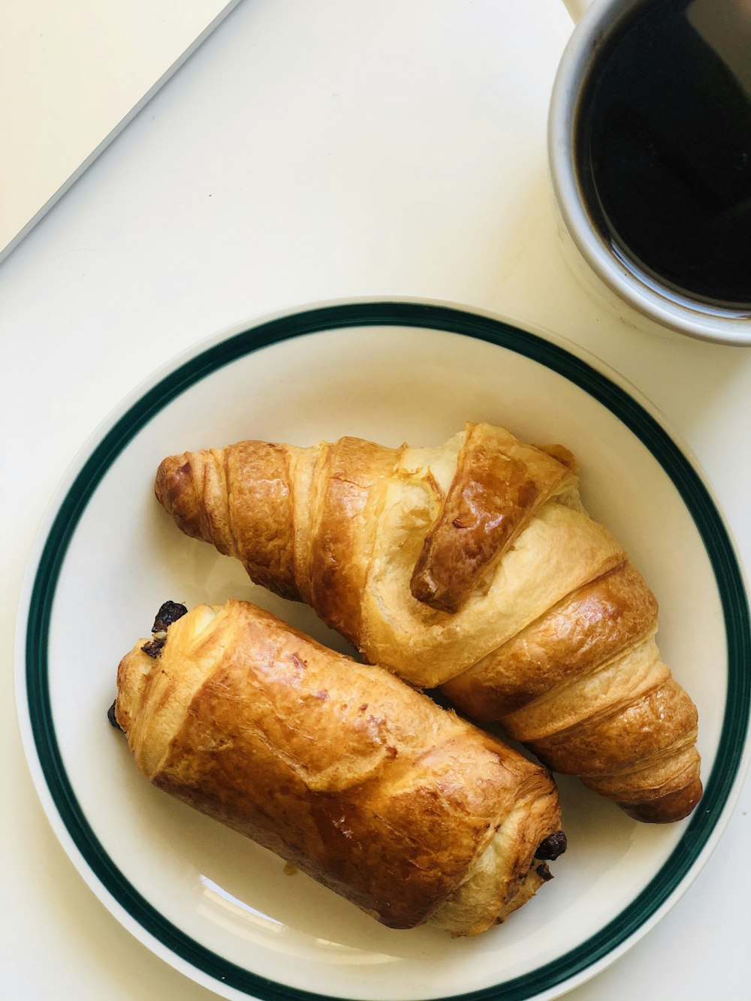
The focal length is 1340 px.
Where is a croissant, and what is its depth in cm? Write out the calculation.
Pixel: (464, 592)
Endpoints: (176, 456), (696, 732)
Size in pixels = sqrt((696 - 176)^2 + (732 - 456)^2) = 589 px
Physical size ≈ 15.2 cm
Depth = focal length * physical size / size in pixels = 1340 * 15.2 / 589 = 34.6 cm
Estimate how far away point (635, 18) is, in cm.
30.4
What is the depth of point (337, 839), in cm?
33.8
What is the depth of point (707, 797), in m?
0.362
